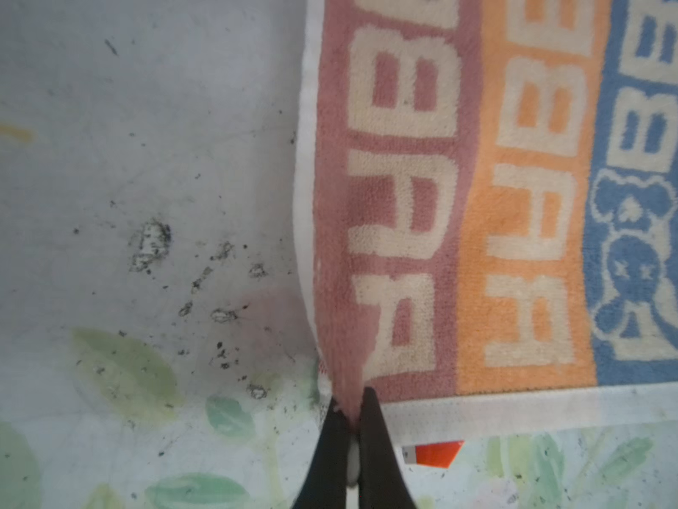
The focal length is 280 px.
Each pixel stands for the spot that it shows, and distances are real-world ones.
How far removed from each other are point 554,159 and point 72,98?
176 mm

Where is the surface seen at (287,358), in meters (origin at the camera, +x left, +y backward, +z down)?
(0.020, -0.119, 0.039)

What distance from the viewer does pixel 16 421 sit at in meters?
0.105

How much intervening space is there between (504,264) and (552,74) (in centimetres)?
7.4

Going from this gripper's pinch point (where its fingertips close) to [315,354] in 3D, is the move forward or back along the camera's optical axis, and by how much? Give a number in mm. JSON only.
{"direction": "forward", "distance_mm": 25}

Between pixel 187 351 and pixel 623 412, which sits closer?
pixel 187 351

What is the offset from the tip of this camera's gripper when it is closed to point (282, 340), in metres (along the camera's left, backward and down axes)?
(0.027, -0.022, -0.016)

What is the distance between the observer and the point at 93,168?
98 millimetres

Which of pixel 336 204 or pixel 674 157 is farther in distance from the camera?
pixel 674 157

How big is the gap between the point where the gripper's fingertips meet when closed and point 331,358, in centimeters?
1.7

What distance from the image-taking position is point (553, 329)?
4.77 inches

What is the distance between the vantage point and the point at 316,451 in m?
0.071

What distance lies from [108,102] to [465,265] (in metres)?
0.137

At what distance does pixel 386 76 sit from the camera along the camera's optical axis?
101 mm

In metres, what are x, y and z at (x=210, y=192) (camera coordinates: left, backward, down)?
(0.046, -0.105, -0.021)

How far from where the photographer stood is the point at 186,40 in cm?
9.7

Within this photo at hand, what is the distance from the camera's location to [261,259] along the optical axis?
0.365 ft

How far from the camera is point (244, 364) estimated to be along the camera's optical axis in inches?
4.56

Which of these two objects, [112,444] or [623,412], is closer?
[112,444]

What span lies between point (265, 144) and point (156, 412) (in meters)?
0.102

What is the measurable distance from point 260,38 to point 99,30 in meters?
0.049

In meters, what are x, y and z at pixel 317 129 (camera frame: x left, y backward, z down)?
(0.007, -0.103, -0.042)

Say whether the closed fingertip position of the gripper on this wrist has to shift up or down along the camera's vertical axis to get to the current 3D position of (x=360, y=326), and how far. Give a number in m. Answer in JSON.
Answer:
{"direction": "up", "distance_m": 0.024}

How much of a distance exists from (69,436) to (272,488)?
0.076 m

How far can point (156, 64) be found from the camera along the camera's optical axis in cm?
9.7
